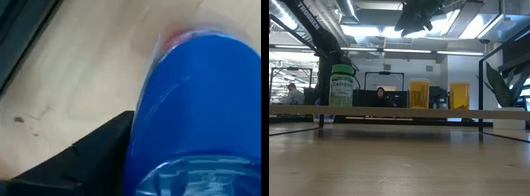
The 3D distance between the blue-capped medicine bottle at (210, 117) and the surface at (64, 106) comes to 11 cm.
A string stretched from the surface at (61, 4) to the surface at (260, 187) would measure 11 cm.
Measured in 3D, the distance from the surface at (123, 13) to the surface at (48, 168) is 9 cm.
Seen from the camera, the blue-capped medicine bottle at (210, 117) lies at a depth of 7 cm.
